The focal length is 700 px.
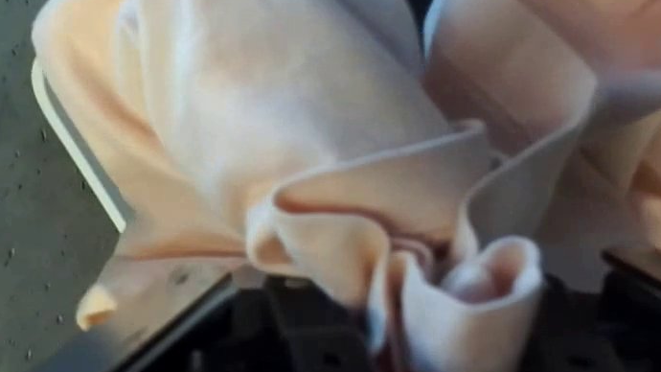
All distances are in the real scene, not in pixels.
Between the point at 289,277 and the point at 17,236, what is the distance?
0.234 meters

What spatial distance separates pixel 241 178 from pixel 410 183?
3.1cm

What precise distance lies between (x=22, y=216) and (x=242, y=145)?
0.231m

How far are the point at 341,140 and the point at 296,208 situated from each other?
0.048 ft

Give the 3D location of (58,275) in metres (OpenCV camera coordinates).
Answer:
(-0.137, 0.046, 0.342)

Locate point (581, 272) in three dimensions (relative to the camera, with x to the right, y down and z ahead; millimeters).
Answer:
(51, 18, 155)

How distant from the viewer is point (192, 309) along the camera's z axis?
11.6 centimetres

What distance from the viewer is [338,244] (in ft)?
0.407

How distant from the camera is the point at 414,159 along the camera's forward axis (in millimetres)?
126

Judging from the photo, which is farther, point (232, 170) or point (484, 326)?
point (232, 170)

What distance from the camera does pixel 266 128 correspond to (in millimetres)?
129

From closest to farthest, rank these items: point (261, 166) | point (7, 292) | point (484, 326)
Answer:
point (484, 326), point (261, 166), point (7, 292)

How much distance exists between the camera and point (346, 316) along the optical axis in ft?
0.392

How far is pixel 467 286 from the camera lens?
4.69 inches

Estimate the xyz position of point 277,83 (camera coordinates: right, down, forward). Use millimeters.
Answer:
(-10, -19, 129)

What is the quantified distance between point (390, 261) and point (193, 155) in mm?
43

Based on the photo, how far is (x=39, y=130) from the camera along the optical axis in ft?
1.081

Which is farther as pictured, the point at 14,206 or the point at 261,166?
the point at 14,206

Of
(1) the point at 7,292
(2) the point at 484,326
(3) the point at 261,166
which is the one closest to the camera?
(2) the point at 484,326

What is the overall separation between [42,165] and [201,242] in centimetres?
21.9

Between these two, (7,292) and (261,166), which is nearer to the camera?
(261,166)

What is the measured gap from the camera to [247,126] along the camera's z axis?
0.425ft

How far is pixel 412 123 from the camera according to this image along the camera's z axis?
0.428 feet
